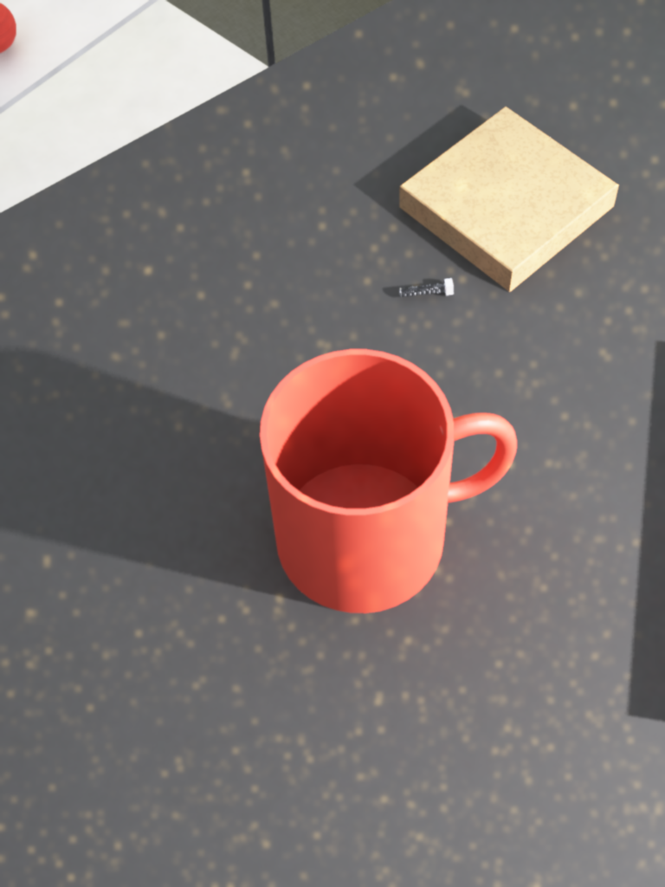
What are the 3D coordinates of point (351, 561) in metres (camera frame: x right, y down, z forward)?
(0.009, 0.056, 0.613)

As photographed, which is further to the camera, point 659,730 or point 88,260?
point 88,260

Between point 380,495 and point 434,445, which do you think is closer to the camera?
point 434,445

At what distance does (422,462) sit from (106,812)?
234 mm

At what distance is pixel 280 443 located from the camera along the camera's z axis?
25.13 inches

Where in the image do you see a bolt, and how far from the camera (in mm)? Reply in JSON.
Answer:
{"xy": [429, 289], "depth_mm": 763}

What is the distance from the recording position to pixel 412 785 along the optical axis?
0.620m

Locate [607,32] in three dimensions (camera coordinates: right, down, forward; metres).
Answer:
(0.188, -0.281, 0.878)

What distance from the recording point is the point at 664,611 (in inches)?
26.04

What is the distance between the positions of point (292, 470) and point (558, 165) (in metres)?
0.271

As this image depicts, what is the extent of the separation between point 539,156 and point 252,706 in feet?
1.257

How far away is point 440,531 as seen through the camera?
0.643 meters

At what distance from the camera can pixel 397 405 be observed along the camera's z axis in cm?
64.5

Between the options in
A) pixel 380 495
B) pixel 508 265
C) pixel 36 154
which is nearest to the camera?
pixel 380 495

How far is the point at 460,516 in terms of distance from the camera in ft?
2.273

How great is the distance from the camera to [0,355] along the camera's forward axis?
2.480ft

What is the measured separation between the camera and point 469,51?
0.873 m

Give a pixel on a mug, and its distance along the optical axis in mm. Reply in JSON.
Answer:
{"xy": [362, 461], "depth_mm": 703}

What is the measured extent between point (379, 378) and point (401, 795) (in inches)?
7.93
